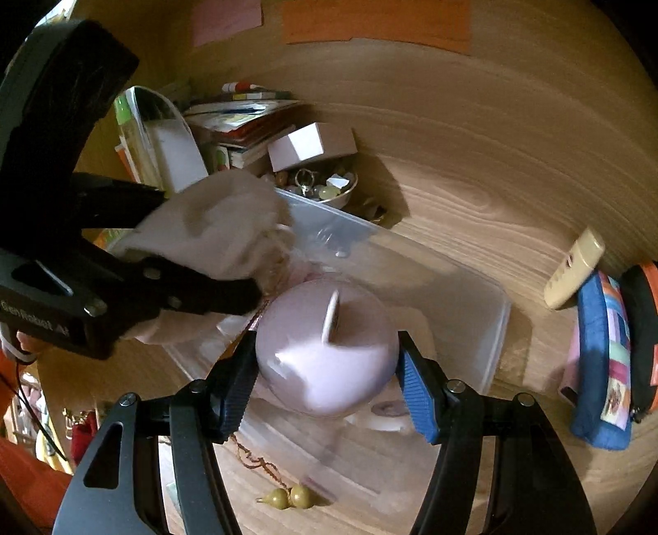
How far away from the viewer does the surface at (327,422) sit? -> approx. 16.2 centimeters
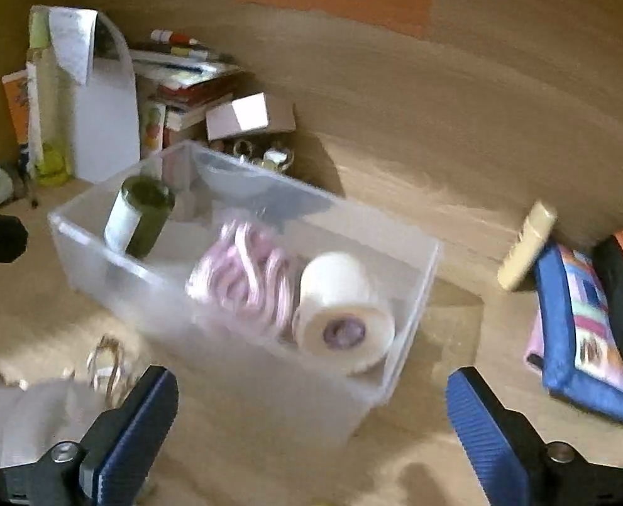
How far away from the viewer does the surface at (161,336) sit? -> approx. 25.2 centimeters
